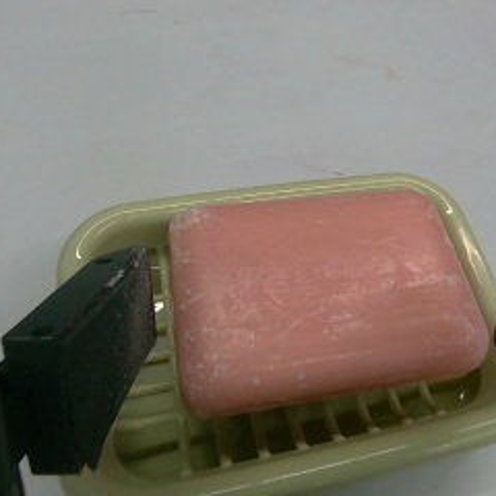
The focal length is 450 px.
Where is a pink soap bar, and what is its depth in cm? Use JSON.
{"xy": [327, 306], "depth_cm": 10.6}
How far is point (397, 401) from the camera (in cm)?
12.6
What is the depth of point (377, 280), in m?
0.111
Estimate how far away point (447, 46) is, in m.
0.235
